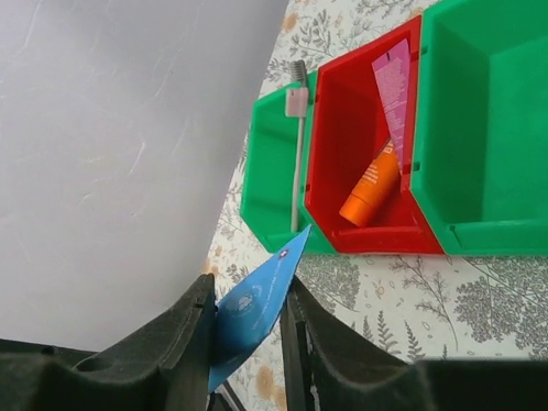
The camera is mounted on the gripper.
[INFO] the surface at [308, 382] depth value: 7.4 centimeters.
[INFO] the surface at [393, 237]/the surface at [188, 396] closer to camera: The surface at [188, 396].
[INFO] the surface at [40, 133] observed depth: 60.9 centimeters.
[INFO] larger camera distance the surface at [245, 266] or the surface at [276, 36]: The surface at [276, 36].
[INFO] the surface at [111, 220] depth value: 69.5 centimeters.
